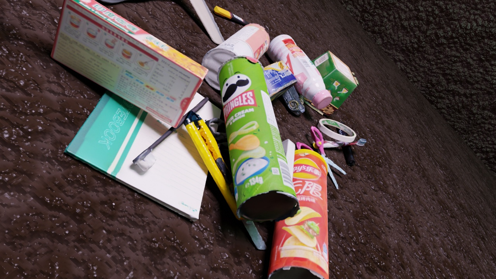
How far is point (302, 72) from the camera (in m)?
0.754
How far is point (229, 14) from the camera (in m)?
0.808
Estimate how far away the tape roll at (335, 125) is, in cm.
78.5
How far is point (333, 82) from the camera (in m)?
0.798
